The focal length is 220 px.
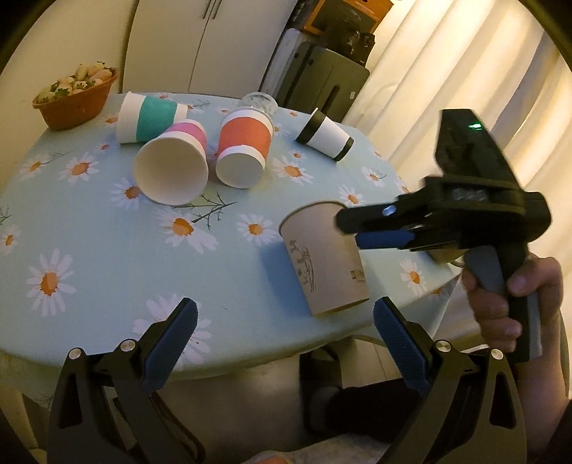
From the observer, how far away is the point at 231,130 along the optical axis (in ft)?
0.750

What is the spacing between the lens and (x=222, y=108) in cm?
37.4

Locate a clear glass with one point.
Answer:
(257, 103)

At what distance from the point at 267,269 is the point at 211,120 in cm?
29.3

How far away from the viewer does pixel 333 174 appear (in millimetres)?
360

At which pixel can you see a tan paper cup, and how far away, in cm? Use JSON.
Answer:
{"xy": [323, 256], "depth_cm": 16.8}

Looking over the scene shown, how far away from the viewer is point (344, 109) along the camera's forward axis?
113.7 cm

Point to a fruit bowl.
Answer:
(76,98)

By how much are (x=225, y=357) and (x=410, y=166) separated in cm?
107.8

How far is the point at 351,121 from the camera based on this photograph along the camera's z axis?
45.79 inches

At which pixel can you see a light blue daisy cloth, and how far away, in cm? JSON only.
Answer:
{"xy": [107, 250], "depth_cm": 14.7}

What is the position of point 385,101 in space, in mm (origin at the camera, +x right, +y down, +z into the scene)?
(536, -752, 953)

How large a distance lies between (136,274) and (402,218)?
0.200 meters

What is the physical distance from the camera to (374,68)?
0.912 metres

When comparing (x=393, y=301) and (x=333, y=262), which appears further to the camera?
(x=393, y=301)

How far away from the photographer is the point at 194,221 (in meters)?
0.202

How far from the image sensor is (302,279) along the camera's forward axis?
0.179 metres

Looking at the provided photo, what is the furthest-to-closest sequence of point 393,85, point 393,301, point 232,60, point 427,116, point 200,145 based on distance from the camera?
point 232,60, point 393,85, point 427,116, point 393,301, point 200,145

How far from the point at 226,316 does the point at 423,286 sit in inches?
10.86

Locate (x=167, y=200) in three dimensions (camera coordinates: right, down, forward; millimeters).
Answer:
(-120, -39, 196)
